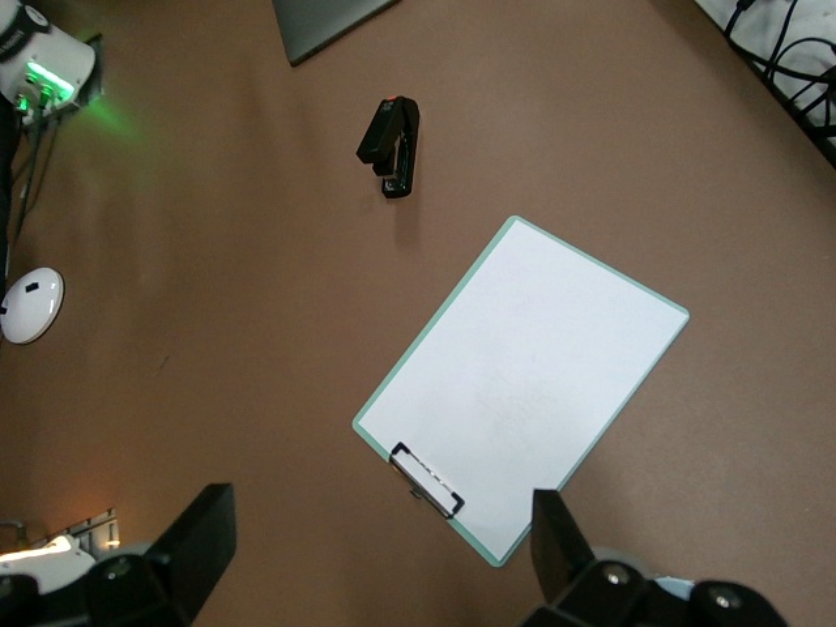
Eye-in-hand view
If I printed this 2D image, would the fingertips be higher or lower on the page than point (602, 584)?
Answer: Higher.
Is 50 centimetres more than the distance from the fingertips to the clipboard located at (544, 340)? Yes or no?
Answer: Yes.
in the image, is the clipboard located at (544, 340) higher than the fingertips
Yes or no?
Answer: Yes.
